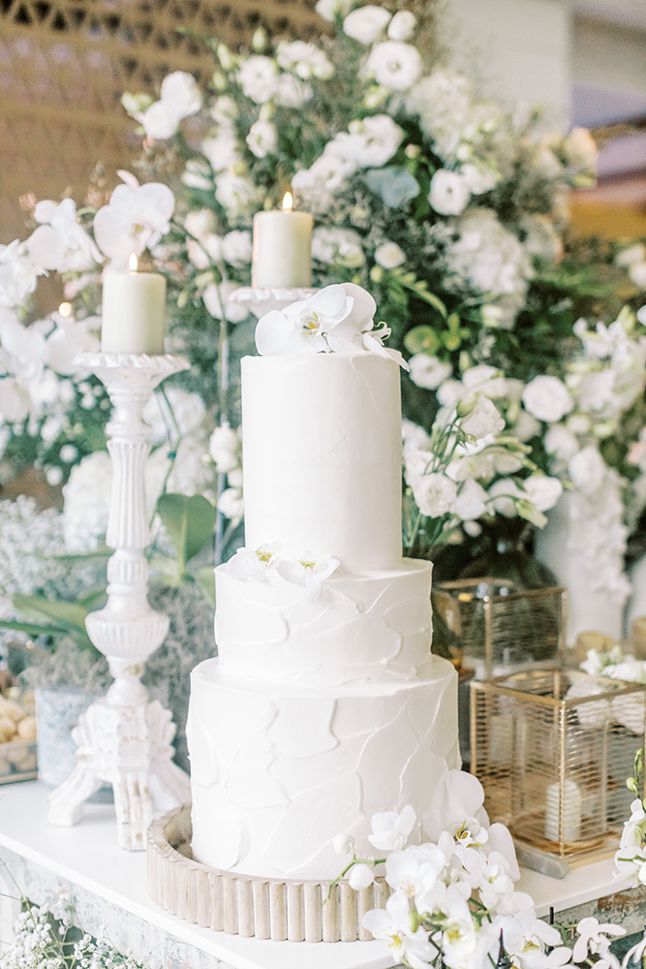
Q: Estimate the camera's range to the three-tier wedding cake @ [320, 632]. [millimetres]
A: It's about 1455 mm away.
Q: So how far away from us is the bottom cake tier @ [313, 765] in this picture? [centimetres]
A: Depth: 143.8 cm.
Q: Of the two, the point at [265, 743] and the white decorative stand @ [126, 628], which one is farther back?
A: It's the white decorative stand @ [126, 628].
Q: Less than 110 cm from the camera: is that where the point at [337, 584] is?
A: no
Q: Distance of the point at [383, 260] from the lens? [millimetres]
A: 1976 mm from the camera.
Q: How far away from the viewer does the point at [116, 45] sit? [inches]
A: Estimated at 84.1 in.
